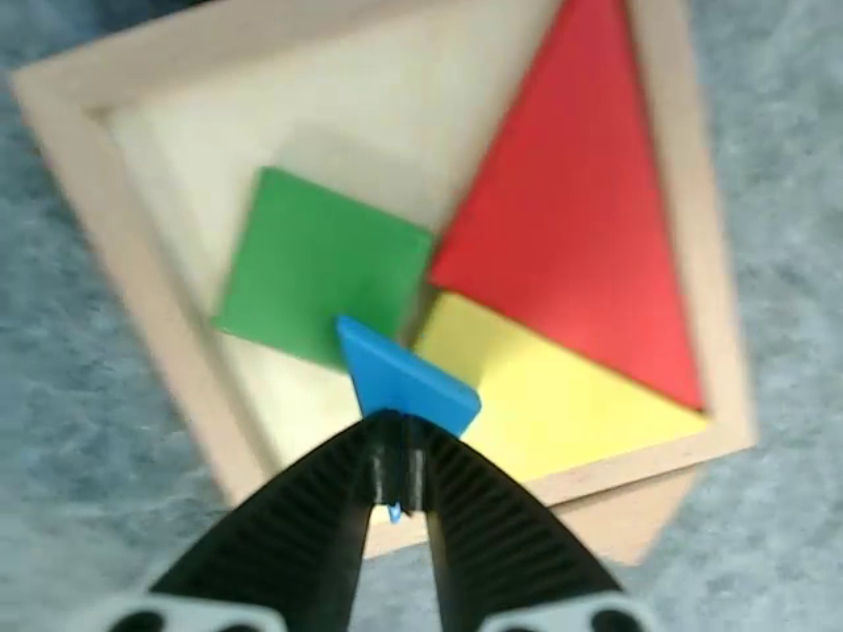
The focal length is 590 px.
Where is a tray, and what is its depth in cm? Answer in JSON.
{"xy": [265, 48], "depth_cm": 10.6}
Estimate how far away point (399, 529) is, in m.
0.141
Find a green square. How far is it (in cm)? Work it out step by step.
Position in the image: (322, 270)
Edge pixels: (239, 246), (411, 305)
Apparent size = √((411 - 239)² + (305 - 246)²) = 182 px
Actual size ≈ 3.6 cm
Depth = focal length × actual size / apparent size = 590 × 3.6 / 182 = 11.7 cm
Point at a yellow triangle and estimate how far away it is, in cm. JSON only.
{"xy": [553, 407], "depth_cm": 13.2}
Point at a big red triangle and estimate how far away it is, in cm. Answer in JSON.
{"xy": [581, 224], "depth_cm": 12.0}
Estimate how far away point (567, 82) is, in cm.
11.1
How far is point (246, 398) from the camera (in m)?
0.134
